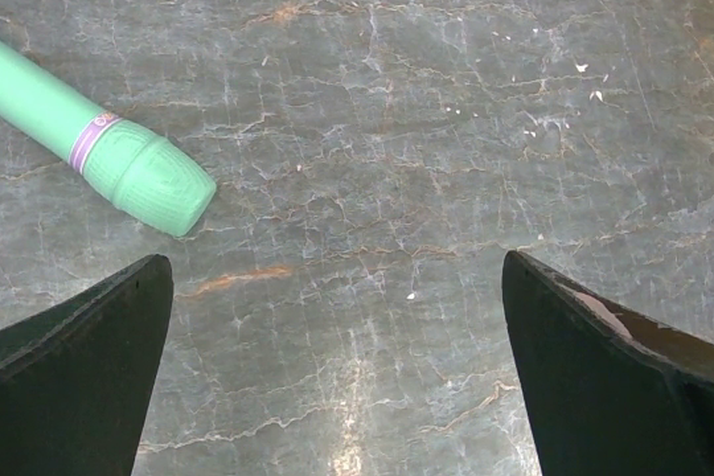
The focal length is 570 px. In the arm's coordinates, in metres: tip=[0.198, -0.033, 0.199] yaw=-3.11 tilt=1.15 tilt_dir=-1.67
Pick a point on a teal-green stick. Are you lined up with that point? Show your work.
Teal-green stick: at (140, 172)
Where the gripper would land if lowered straight down: (247, 306)
Error right in the image ≈ -0.060 m
Error up in the image ≈ 0.062 m
Image right, in the arm's axes = (cos(yaw), sin(yaw)) = (cos(-3.11), sin(-3.11)) = (-1.000, -0.032)
Image up, in the arm's axes = (-sin(yaw), cos(yaw)) = (0.032, -1.000)
Move = error right × image right + error up × image up = -0.060 × (-1.000, -0.032) + 0.062 × (0.032, -1.000) = (0.062, -0.060) m
Goal = tip + move = (0.198, -0.033) + (0.062, -0.060) = (0.260, -0.093) m
Length of the move = √(0.062² + (-0.060)²) = 0.086 m
Lined up (within 0.02 m)? 0.086 ≥ 0.02, so no
